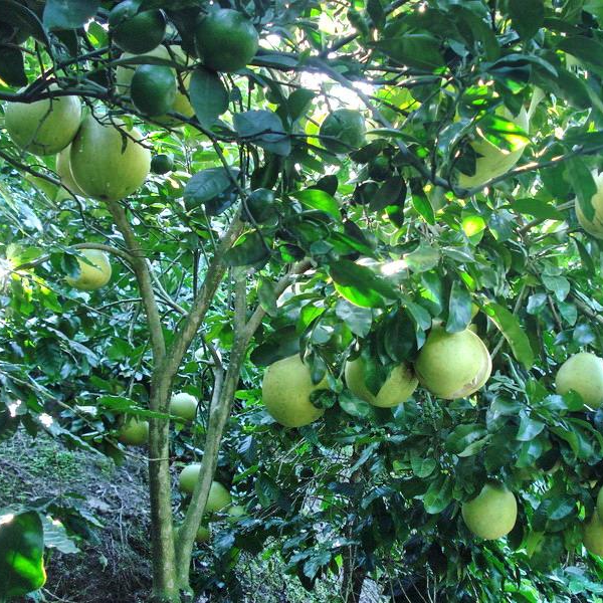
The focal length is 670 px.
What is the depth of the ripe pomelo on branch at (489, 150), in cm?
157.8
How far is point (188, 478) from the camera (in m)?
3.457
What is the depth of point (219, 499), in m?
3.611
